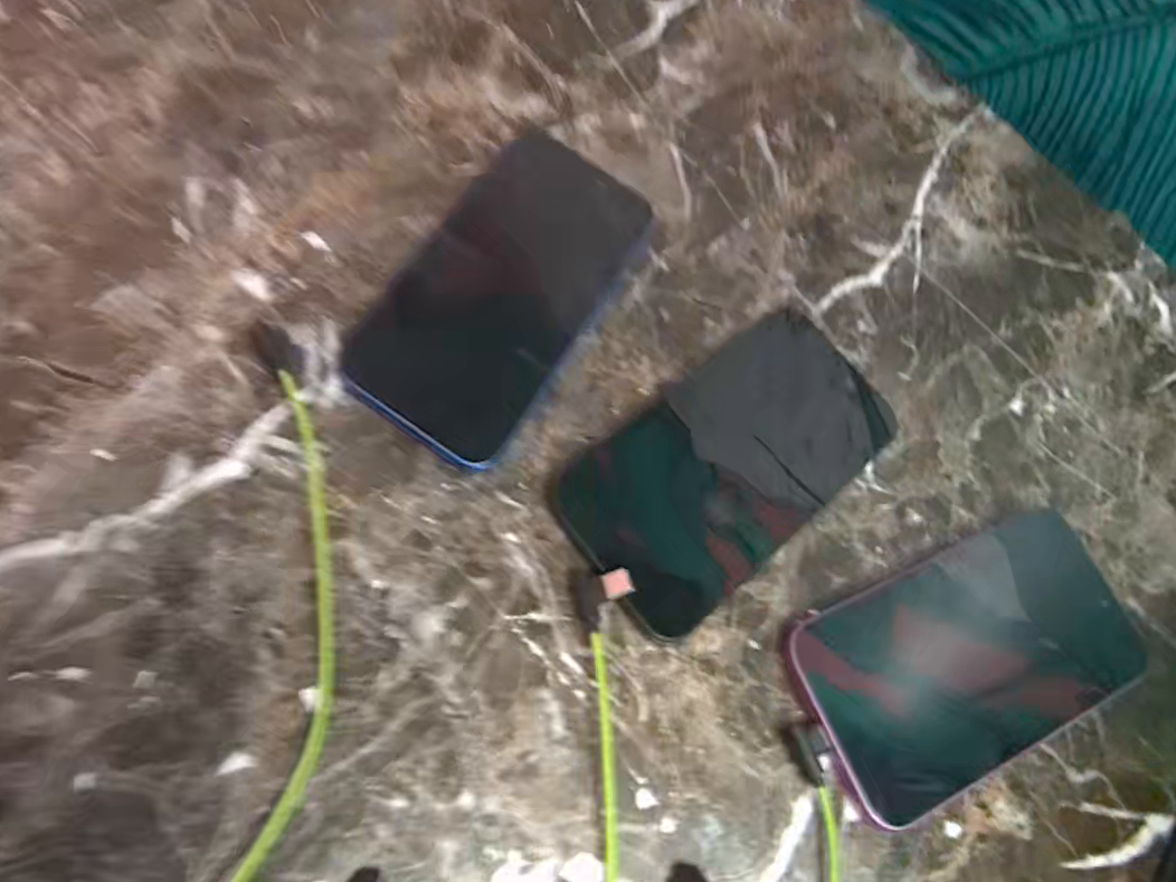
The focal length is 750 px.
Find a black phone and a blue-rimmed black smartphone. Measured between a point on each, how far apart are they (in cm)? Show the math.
Black phone: pixel (676, 502), depth ≈ 27.9 cm
Blue-rimmed black smartphone: pixel (475, 324), depth ≈ 29.0 cm
Difference across the image ≈ 9.9 cm
Depth difference = 29.0 - 27.9 = 1.1 cm
Distance = √(difference across the image² + depth difference²) = √(9.9² + 1.1²) = 10.0 cm
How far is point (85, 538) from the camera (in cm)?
23.8
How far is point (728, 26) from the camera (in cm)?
40.6
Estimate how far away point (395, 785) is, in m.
0.231
